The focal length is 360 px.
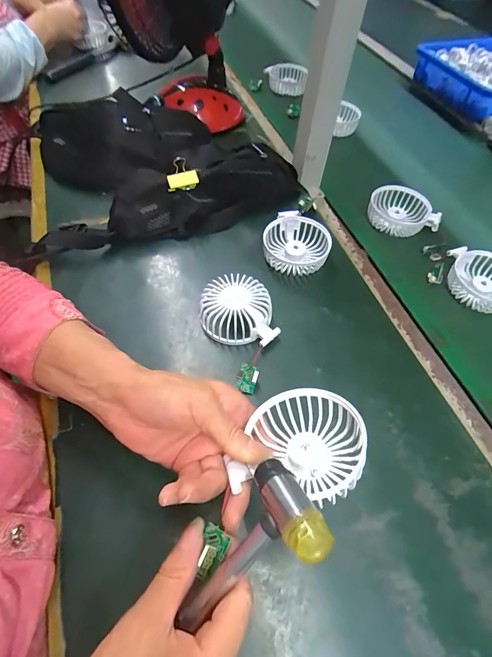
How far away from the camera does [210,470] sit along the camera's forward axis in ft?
0.87

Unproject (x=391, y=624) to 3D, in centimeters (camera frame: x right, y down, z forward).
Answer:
(11.5, 23.4, 28.3)

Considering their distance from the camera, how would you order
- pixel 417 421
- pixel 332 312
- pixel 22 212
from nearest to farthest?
pixel 417 421
pixel 332 312
pixel 22 212

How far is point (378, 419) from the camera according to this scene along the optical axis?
37.4 cm

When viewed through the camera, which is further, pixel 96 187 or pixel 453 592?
pixel 96 187

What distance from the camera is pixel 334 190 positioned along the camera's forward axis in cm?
72.7

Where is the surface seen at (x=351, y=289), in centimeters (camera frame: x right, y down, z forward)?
(13.8, -5.2, 46.9)

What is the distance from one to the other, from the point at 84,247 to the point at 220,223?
19.2cm

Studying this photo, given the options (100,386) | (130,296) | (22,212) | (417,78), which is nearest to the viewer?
(100,386)

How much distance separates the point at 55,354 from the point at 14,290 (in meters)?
0.08

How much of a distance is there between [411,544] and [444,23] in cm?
164.6

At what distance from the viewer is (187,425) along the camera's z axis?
0.26 m

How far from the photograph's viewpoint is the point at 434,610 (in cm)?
28.8

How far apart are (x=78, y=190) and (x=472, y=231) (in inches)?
26.26

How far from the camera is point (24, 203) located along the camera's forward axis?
1.02 meters

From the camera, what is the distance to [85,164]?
1.898ft

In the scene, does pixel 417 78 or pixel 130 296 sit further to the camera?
pixel 417 78

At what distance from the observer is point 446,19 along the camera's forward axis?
1.21 m

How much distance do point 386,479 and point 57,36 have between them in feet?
3.79

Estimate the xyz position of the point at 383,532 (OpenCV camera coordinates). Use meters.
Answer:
(0.122, 0.182, 0.319)

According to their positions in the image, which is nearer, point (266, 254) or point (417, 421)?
point (417, 421)

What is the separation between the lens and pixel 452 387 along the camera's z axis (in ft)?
1.31

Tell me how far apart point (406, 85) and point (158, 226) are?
0.76 meters
